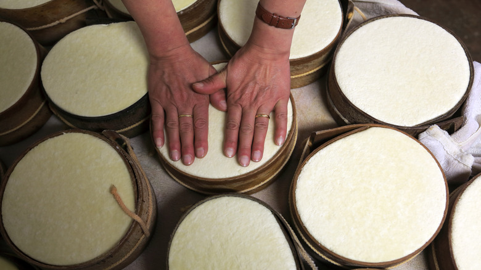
the circular wooden rim at (326, 251) span across ... 233 mm
width across the stacked cheese mold at (369, 198) ... 237 mm
